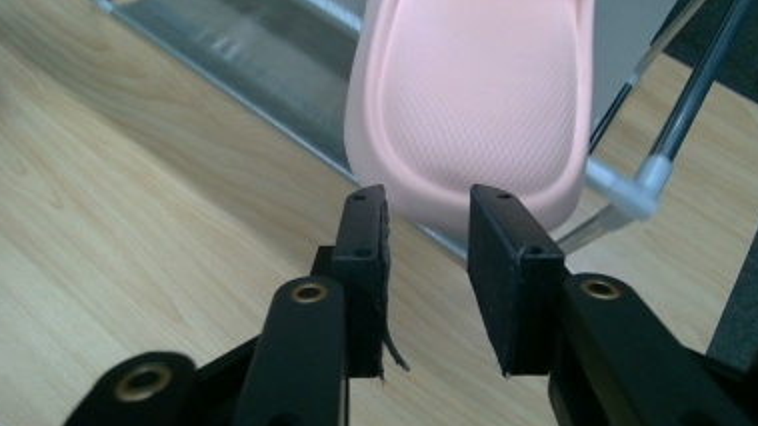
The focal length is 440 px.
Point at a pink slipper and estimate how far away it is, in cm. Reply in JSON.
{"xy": [471, 93], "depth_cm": 15.2}
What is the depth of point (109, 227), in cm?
35.1
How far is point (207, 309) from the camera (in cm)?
33.0
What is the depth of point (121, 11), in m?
0.43
